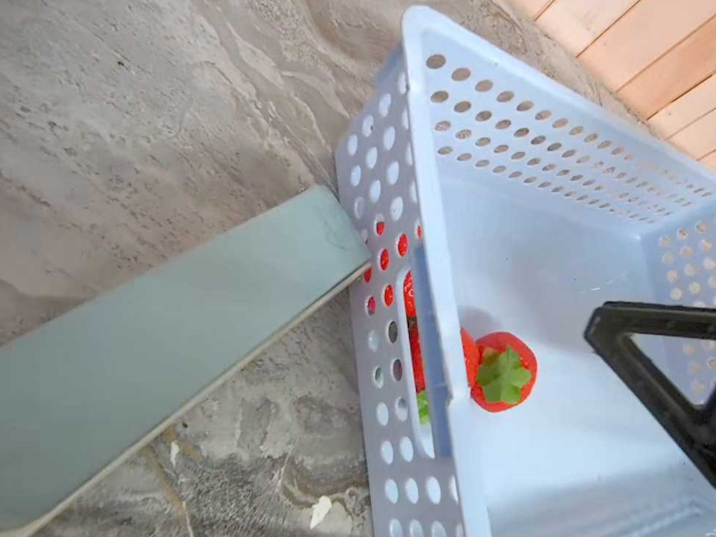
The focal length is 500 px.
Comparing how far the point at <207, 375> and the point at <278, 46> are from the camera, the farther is the point at <278, 46>.
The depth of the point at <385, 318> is 206 mm.
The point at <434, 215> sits 171 mm from the camera.
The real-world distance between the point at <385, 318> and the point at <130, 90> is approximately 131 mm.
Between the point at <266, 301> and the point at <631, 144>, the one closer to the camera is the point at <266, 301>.
